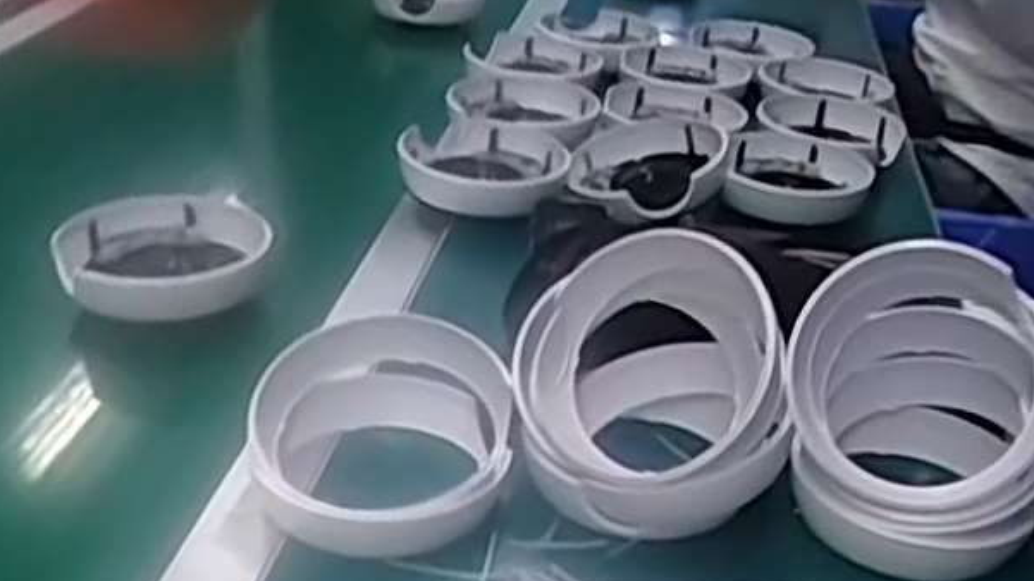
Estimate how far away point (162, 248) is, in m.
0.729
